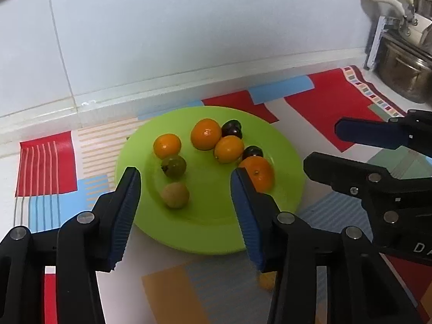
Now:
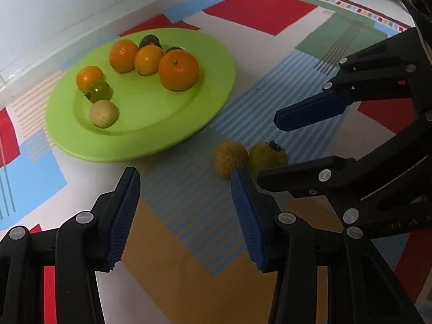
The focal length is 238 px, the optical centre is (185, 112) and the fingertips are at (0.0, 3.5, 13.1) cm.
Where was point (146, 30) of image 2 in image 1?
[230, 108]
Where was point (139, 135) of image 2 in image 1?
[203, 229]
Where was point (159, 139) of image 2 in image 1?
[223, 242]
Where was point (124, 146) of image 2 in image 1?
[187, 236]
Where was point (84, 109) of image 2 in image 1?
[155, 177]
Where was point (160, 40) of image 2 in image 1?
[242, 128]
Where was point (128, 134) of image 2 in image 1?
[195, 224]
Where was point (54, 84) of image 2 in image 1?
[128, 132]
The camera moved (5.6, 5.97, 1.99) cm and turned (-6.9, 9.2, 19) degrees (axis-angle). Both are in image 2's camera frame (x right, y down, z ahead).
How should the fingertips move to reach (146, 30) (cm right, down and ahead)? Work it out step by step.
In image 1: (230, 108)
Lens distortion: too large to triangulate
Depth ~ 32.8 cm
Right of the camera ~ -5.6 cm
Down from the camera ~ -11.9 cm
Offset = (right, down, depth) - fingertips = (-5.6, -11.9, 32.8) - (0.0, 3.5, 13.1) = (-5.6, -15.4, 19.7) cm
Between the fingers? no
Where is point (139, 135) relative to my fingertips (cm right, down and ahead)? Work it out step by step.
In image 1: (203, 229)
Lens distortion: too large to triangulate
Depth ~ 20.4 cm
Right of the camera ~ -4.1 cm
Down from the camera ~ 2.0 cm
Offset = (right, down, depth) - fingertips = (-4.1, 2.0, 20.4) - (0.0, 3.5, 13.1) = (-4.1, -1.5, 7.3) cm
Between the fingers? no
